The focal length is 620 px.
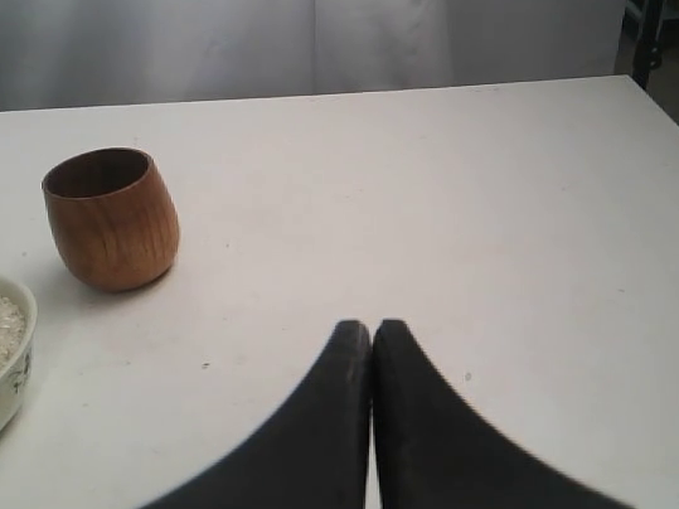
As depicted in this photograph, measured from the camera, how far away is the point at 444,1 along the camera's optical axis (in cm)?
81.3

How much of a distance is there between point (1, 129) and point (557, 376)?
0.573m

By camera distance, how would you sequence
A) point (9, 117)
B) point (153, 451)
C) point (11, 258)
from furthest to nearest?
1. point (9, 117)
2. point (11, 258)
3. point (153, 451)

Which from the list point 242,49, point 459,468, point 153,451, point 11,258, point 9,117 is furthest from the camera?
point 242,49

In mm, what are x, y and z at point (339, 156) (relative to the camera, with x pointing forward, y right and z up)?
(565, 0, 89)

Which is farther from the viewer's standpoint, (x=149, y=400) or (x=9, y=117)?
(x=9, y=117)

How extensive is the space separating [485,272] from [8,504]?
0.987ft

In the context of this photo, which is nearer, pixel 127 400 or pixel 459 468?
pixel 459 468

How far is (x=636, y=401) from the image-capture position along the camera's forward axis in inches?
13.11

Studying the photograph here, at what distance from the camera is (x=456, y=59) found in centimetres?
85.9

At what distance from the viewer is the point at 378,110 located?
2.102ft

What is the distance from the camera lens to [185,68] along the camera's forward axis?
869 mm

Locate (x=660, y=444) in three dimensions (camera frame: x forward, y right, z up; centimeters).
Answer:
(31.2, 16.1, -9.5)

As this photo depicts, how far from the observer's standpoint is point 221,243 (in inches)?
18.33

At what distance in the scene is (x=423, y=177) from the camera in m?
0.529

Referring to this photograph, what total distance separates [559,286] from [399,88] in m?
0.517

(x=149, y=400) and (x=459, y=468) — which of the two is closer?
(x=459, y=468)

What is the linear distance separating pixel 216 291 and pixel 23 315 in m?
0.118

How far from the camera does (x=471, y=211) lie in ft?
1.594

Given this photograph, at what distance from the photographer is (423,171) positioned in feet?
1.760

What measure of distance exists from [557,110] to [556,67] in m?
0.319

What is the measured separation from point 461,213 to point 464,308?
110 millimetres

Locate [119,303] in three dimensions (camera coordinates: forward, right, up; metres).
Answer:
(0.417, -0.145, -0.032)
